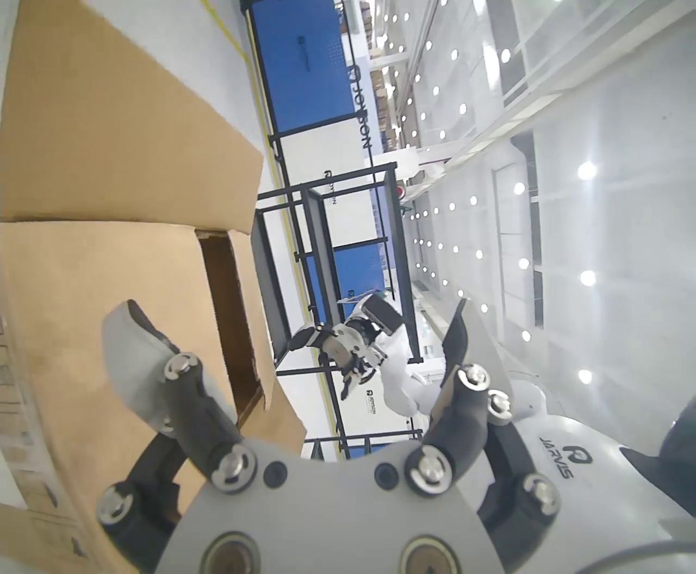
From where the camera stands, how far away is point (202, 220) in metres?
0.276

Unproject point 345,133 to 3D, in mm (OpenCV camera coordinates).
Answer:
(134, -1711, 2775)

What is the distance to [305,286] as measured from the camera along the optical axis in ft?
10.700

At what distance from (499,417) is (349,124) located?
3.242m

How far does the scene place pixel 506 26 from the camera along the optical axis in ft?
10.510

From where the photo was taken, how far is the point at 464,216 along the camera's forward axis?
486.3 centimetres

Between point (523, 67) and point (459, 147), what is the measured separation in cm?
128.6

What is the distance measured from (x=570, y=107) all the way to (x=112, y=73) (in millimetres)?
5115

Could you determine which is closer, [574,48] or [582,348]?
[574,48]

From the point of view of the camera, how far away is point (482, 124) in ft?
12.652

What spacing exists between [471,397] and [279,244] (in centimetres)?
281.5

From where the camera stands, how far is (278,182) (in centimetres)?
288.8

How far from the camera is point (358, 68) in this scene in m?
2.631

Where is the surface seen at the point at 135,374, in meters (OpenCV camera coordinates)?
(-0.060, 0.025, 0.077)

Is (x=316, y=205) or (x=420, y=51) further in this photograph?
(x=420, y=51)

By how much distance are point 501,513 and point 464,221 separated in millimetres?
5600

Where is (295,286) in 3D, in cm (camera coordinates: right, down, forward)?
(-42.8, -6.2, 301.9)

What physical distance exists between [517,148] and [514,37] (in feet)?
4.872

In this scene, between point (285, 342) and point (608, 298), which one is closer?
point (285, 342)

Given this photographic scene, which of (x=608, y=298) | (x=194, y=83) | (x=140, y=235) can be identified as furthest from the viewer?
(x=608, y=298)

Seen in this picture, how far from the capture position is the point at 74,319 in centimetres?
14.3

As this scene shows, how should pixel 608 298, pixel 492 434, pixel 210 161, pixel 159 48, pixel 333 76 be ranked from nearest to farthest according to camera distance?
pixel 492 434
pixel 210 161
pixel 159 48
pixel 333 76
pixel 608 298

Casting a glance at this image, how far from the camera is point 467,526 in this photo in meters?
0.048
